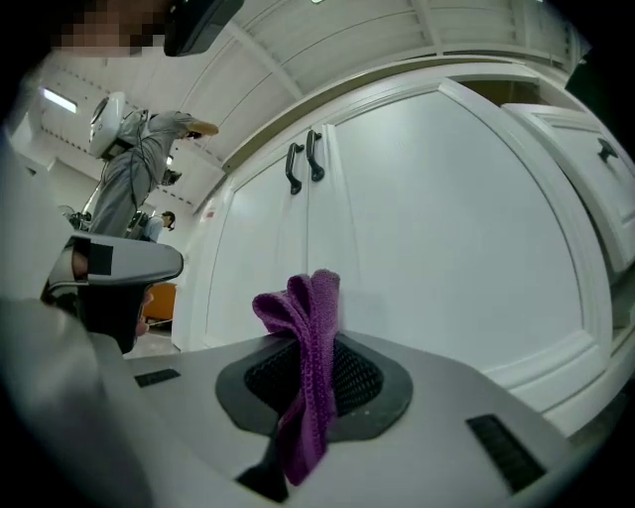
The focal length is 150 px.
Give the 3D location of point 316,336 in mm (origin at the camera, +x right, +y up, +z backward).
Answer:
(-2, -51, -85)

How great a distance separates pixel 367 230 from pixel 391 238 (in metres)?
0.023

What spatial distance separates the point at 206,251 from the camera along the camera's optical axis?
327 millimetres

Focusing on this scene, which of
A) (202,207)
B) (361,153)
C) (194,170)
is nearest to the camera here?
(361,153)

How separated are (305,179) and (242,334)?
0.748 feet

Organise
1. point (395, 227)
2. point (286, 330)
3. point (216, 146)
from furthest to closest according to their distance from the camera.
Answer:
point (216, 146) > point (395, 227) > point (286, 330)

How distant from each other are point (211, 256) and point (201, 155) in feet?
10.177

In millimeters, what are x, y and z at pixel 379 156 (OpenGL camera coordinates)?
(71, 114, -149)

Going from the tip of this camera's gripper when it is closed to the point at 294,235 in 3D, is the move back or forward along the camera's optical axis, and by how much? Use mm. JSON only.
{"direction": "forward", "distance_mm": 66}

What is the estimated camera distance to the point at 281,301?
0.308 ft

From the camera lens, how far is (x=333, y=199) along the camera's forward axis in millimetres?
157

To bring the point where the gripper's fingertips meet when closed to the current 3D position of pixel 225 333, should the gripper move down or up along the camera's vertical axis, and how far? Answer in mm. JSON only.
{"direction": "down", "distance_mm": 69}

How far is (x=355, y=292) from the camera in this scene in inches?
4.63

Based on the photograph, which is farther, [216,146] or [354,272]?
[216,146]

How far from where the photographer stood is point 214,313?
0.225 metres

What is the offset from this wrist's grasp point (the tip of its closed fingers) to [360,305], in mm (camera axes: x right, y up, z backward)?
(40, 13, -6)

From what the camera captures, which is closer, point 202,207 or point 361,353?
point 361,353

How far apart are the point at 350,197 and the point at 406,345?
0.142 m

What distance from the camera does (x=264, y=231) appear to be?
8.39 inches

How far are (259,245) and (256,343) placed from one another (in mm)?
155

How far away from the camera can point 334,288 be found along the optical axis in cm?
10.1

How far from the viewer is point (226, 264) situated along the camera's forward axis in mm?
249

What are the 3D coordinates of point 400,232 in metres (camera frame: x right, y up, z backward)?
(0.068, 0.018, -0.115)

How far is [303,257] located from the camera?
0.508 feet

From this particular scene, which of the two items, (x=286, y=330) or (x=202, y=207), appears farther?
(x=202, y=207)

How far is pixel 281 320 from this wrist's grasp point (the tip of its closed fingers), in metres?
0.024

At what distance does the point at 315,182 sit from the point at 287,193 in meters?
0.049
